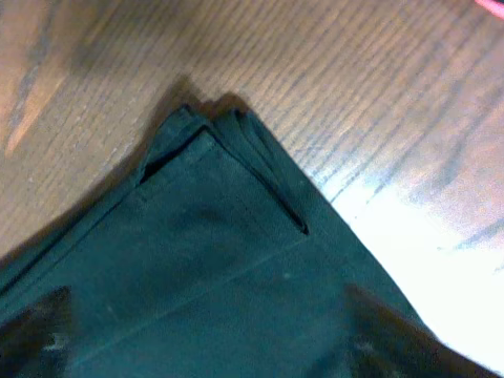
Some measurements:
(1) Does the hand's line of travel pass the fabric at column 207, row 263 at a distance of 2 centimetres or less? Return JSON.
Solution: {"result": false}
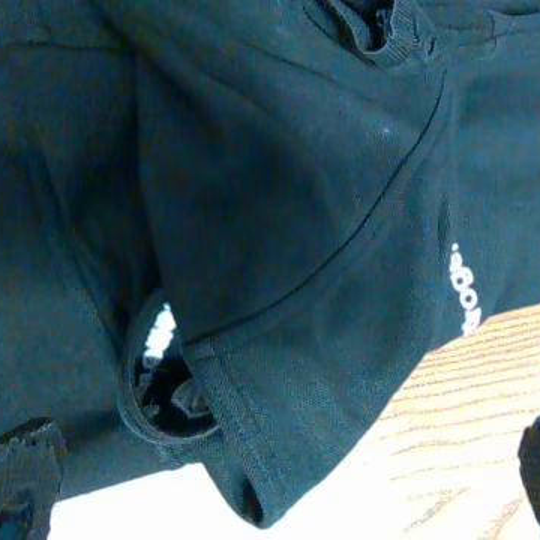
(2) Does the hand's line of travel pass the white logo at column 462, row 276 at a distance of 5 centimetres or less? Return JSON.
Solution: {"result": false}
